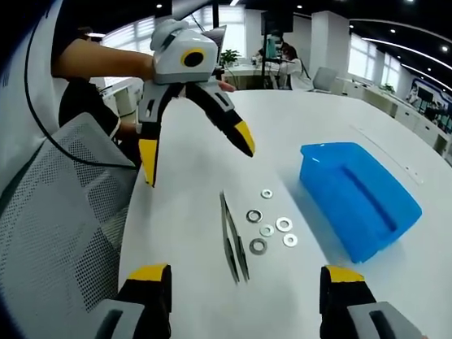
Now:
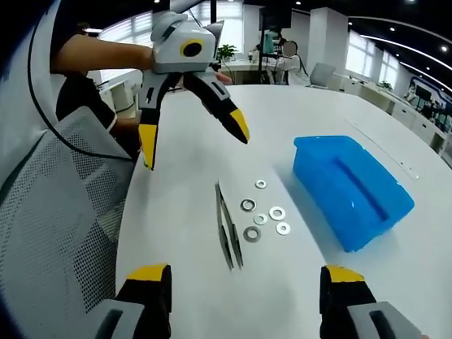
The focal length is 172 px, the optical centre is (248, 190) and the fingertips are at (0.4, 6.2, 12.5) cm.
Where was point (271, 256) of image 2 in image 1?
[278, 268]
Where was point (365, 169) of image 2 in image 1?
[372, 176]
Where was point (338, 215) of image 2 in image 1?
[345, 225]
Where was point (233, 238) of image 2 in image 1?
[239, 250]
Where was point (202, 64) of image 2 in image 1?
[205, 74]
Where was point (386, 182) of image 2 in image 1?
[393, 189]
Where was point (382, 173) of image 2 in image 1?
[389, 180]
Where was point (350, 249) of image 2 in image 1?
[358, 260]
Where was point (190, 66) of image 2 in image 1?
[192, 76]
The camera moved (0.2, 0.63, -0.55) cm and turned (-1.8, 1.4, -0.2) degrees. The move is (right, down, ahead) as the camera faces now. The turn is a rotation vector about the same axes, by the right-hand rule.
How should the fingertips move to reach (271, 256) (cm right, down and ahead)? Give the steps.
In image 1: (278, 268)
Lens distortion: small
With the camera's turn undone = (278, 268) rotated by (1.8, -1.4, 0.2) degrees = (273, 261)
Shift in y = 261 - 256 = 5 px, too small to triangulate
Depth ~ 16.4 cm
Right of the camera ~ 2.4 cm
Down from the camera ~ 6.6 cm
From the fingertips = (right, down, depth) - fingertips = (2.4, 6.6, 16.4) - (0.4, 6.2, 12.5) = (2.0, 0.4, 3.9) cm
If I closed now, would that point be between the fingertips? no
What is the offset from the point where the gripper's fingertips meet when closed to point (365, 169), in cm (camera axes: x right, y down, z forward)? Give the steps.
In image 1: (372, 176)
Lens distortion: too large to triangulate
Depth ~ 22.8 cm
Right of the camera ~ 18.8 cm
Down from the camera ~ -3.4 cm
From the fingertips = (right, down, depth) - fingertips = (18.8, -3.4, 22.8) - (0.4, 6.2, 12.5) = (18.4, -9.6, 10.3) cm
If I closed now, would that point be between the fingertips? no
